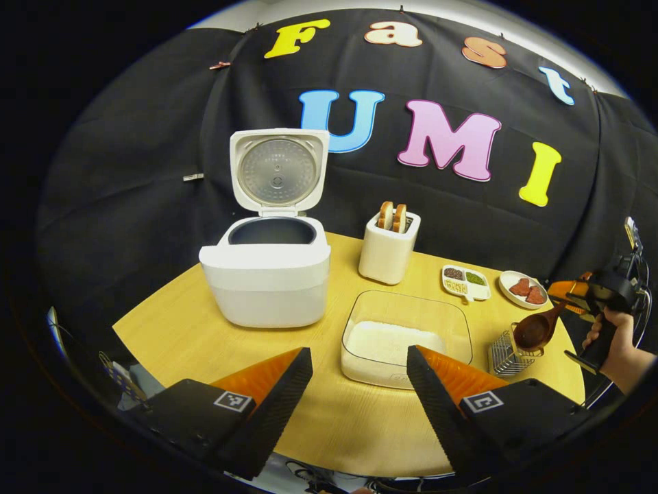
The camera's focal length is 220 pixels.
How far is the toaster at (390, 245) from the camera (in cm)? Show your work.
Physical size ≈ 12.6 cm
Edge pixels: (363, 238), (412, 251)
Size in pixels = √((412 - 363)² + (251 - 238)²) = 51 px
Distance from the camera = focal length × physical size / size in pixels = 220 × 12.6 / 51 = 54.4 cm
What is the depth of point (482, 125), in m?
0.54
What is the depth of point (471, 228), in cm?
71.9
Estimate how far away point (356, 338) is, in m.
0.37
